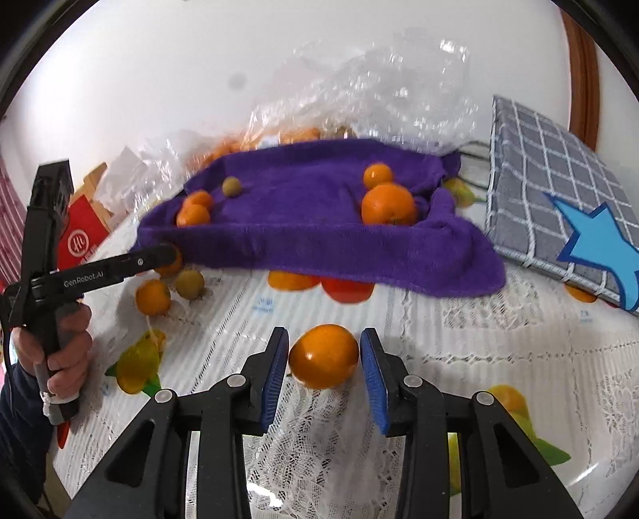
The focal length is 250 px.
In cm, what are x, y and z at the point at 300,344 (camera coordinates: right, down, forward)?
(-1.1, 3.4, 10.9)

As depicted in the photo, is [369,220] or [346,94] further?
[346,94]

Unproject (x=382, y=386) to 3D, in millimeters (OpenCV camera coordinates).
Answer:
(19, 39, 75)

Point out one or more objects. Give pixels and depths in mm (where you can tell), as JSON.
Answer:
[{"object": "green fruit", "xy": [191, 284], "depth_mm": 180}, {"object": "red bag", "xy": [80, 240]}, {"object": "purple towel", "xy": [320, 224]}, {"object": "grey checked cushion", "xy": [559, 192]}]

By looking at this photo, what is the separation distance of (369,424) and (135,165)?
0.75 metres

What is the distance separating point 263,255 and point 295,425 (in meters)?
0.13

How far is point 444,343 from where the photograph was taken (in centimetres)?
12.6

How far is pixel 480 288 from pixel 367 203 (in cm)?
10.1

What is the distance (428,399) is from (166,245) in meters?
0.22

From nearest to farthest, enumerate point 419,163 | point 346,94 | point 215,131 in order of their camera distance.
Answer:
point 419,163, point 346,94, point 215,131

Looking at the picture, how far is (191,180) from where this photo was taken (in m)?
0.31

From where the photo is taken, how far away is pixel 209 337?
0.16 m

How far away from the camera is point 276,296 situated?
0.18 metres

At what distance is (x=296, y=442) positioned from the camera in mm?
102

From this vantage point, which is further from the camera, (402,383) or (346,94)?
(346,94)

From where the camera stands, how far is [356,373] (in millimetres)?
125

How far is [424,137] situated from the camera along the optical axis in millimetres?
249

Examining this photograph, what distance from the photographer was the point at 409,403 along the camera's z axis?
0.225 ft
